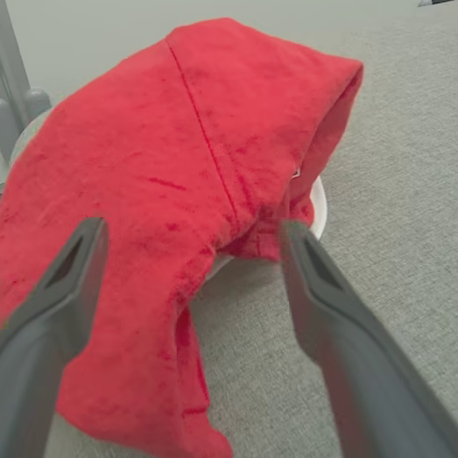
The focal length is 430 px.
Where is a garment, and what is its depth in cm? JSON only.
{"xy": [182, 151], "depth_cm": 16.2}
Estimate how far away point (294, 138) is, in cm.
16.9
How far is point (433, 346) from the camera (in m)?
0.17
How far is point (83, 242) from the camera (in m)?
0.10
